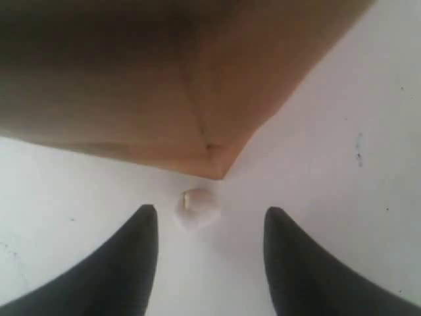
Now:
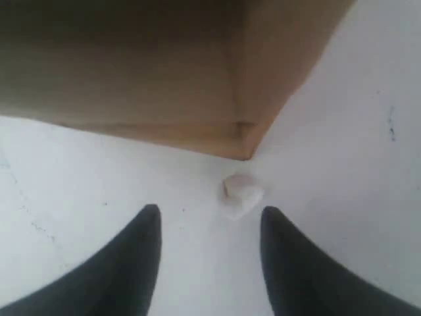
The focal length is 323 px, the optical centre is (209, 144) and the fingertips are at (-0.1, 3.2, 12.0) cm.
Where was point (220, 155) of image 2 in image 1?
[189, 173]
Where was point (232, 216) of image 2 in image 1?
[187, 230]
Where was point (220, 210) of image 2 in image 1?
[177, 224]
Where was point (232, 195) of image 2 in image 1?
[188, 209]
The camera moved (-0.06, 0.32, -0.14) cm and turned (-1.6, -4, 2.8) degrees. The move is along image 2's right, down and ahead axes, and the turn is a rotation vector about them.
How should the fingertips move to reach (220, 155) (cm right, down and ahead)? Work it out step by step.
Match in image 1: (189, 173)
Lens distortion: small
With the camera's turn undone = (189, 173) rotated by (1.6, 4, -2.8) degrees = (213, 164)
Disparity in y = 164 - 155 = 9 px, too small to triangulate
Estimated depth ≈ 15.1 cm
Right of the camera = (x - centre x) · depth / focal length = (220 - 209) · 15.1 / 323 = 0.5 cm
Down from the camera = (y - centre y) · depth / focal length = (155 - 144) · 15.1 / 323 = 0.5 cm
From the fingertips = (right, down, depth) - fingertips = (0.5, 0.5, 15.1) - (-0.1, 3.2, 12.0) = (0.6, -2.7, 3.1) cm
Between the fingers? no
